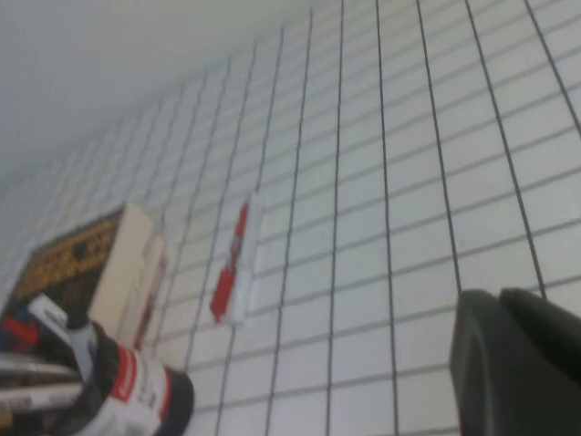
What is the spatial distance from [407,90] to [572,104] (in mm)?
163

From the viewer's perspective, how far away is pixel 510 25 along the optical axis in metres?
0.495

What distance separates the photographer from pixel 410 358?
35.0cm

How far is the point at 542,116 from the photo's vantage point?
1.336 feet

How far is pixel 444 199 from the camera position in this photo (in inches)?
16.32

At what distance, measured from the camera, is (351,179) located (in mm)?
495

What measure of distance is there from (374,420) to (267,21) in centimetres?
61.3

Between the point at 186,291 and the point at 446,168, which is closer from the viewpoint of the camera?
the point at 446,168

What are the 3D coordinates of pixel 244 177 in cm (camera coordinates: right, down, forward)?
(-5.0, -4.5, 60.6)

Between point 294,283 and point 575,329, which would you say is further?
point 294,283

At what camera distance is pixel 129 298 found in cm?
54.5

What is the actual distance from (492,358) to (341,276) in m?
0.343

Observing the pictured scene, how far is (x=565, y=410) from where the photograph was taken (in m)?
0.070

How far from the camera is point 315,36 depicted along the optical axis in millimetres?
715

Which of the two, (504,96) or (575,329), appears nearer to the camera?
(575,329)

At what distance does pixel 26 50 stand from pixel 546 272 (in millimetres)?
818

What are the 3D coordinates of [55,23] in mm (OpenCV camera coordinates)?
(-347, -288, 819)

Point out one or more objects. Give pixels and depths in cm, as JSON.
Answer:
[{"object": "pen holder", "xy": [136, 396], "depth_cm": 39.4}]
